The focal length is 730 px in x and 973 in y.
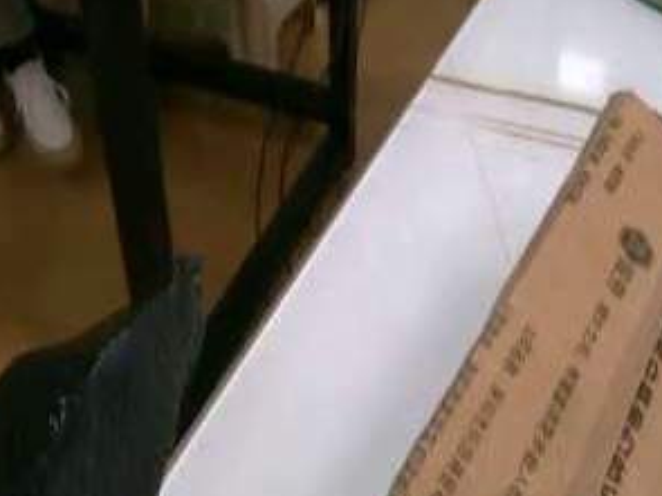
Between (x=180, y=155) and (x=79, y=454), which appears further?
(x=180, y=155)

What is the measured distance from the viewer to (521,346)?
0.192 metres

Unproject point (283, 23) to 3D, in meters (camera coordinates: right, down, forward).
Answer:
(-0.121, -0.470, 2.095)

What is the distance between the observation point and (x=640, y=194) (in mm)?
238

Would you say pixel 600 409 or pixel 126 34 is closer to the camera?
pixel 600 409

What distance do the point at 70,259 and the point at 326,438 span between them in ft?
4.549

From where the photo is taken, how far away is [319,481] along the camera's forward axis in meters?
0.272

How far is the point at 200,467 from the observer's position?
0.279m

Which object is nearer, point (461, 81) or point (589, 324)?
point (589, 324)

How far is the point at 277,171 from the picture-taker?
1.736 metres

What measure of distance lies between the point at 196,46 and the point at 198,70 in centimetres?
21.0

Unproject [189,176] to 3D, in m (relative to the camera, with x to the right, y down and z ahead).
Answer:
(-0.313, -0.122, 1.733)

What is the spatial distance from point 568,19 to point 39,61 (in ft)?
4.592

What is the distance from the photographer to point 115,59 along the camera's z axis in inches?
35.88

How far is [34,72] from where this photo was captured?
1645 millimetres

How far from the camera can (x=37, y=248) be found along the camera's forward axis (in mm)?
1590

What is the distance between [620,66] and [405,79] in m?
1.578
